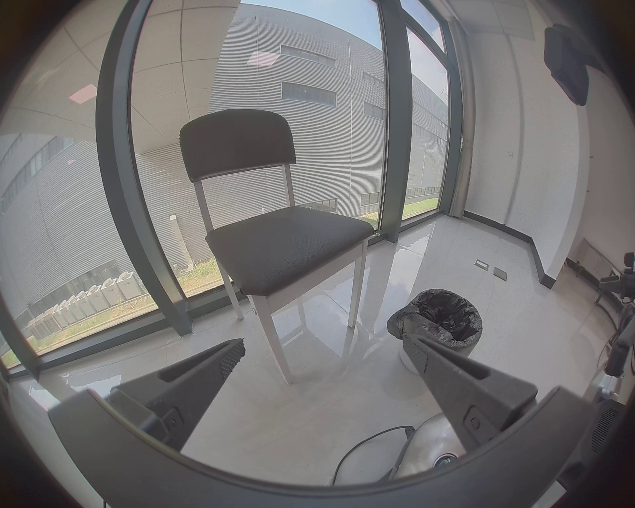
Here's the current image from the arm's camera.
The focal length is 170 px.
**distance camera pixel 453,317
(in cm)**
I'd estimate 46.4 cm.

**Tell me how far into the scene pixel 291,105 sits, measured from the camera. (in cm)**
Pixel 291,105 sits about 65.1 cm away.

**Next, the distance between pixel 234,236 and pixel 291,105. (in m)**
0.711 m or so.

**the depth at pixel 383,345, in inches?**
23.2 in.

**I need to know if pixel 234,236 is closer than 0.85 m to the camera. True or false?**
true

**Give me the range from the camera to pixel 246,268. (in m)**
Looks like 0.292 m.

